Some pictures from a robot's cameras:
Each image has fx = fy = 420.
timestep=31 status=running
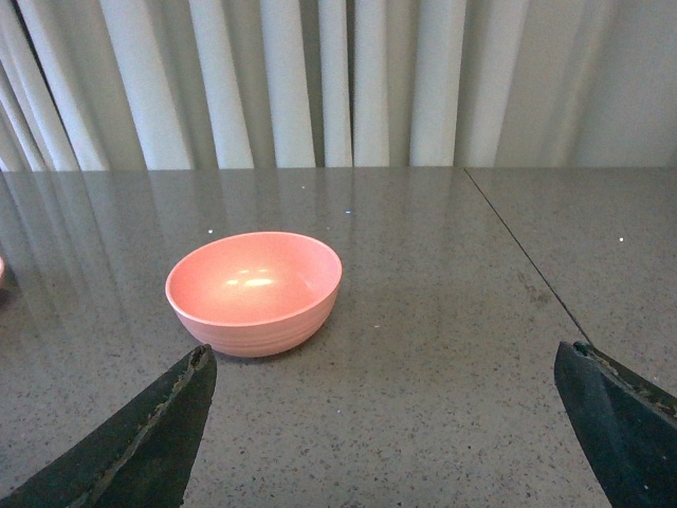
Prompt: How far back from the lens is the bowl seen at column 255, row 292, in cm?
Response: 39.4 centimetres

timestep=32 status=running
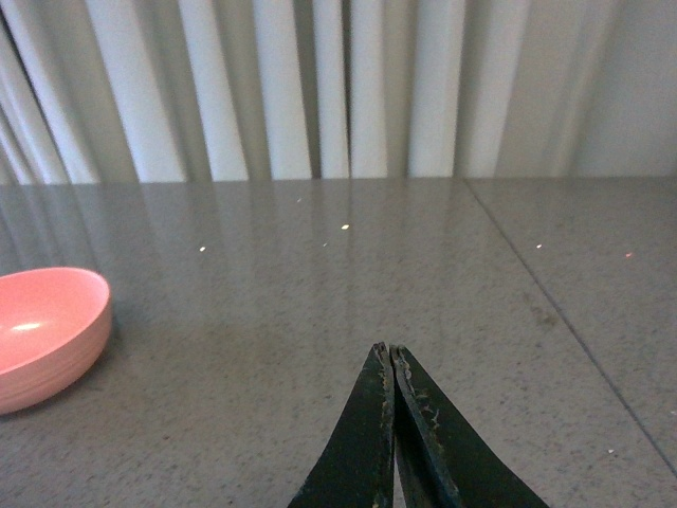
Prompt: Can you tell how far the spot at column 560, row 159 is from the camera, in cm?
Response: 71.4 centimetres

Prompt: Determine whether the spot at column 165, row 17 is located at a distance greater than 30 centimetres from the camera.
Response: yes

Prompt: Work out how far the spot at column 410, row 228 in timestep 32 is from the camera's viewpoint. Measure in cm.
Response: 54.5 centimetres

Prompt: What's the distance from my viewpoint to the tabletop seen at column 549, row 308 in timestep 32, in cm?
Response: 39.2 centimetres

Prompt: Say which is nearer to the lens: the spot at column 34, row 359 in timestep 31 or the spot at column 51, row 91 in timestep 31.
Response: the spot at column 34, row 359 in timestep 31

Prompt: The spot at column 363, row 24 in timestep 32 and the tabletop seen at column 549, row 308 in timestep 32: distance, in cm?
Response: 44.4 centimetres

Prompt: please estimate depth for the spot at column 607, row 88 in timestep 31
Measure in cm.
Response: 67.5 centimetres

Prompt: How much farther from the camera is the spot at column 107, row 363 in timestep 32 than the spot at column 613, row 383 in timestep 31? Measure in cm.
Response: 25.5 centimetres

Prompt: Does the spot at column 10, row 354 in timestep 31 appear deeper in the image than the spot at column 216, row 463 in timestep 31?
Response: yes

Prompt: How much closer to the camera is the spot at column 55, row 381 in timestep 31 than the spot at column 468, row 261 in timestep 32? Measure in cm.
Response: 15.9 centimetres

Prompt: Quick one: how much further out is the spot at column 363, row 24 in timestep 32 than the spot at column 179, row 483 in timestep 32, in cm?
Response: 32.8 centimetres

